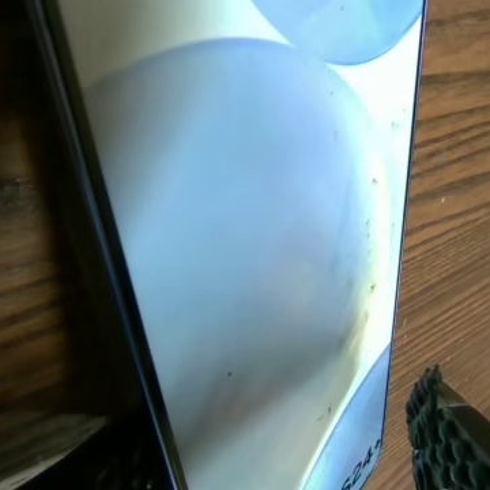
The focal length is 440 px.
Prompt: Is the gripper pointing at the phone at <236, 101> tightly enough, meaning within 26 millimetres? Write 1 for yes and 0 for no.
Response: 0

